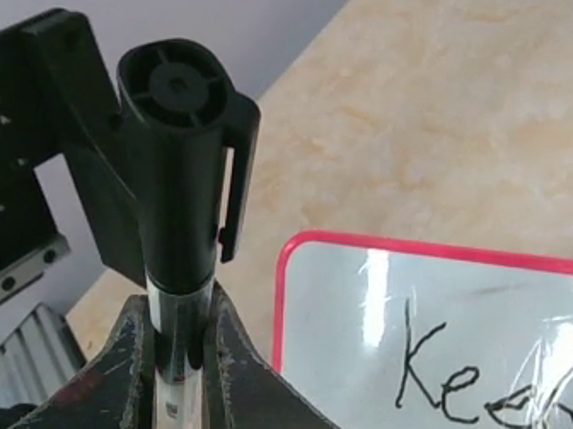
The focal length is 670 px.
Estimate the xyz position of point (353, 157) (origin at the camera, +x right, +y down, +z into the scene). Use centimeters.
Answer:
(6.2, -5.4, 64.9)

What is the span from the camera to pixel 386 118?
65.5 centimetres

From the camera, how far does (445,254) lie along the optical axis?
305mm

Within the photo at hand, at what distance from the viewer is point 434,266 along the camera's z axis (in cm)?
30.9

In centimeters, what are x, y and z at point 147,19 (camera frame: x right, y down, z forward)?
(-15.6, -21.9, 73.8)

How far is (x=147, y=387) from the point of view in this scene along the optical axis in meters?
0.093

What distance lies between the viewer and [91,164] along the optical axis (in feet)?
0.741

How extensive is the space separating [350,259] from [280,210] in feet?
1.085

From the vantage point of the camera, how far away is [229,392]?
0.092 metres

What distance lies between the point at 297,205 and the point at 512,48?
23.6 centimetres

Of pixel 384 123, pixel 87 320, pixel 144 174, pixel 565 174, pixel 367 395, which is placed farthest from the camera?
pixel 87 320

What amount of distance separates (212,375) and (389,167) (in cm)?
52.7

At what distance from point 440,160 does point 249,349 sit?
498 mm

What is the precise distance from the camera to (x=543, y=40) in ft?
1.975

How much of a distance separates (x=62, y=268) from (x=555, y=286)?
25.44 inches

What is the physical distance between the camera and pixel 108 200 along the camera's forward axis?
0.759 ft

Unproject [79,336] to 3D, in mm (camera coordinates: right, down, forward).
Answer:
(-232, 137, 726)

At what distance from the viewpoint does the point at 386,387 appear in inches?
12.63

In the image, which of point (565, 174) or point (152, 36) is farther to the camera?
point (152, 36)

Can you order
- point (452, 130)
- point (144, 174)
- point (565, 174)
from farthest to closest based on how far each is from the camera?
point (452, 130)
point (565, 174)
point (144, 174)

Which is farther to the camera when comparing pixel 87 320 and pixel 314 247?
pixel 87 320

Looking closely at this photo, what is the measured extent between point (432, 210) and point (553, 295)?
0.287 meters

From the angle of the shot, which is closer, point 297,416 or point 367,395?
point 297,416
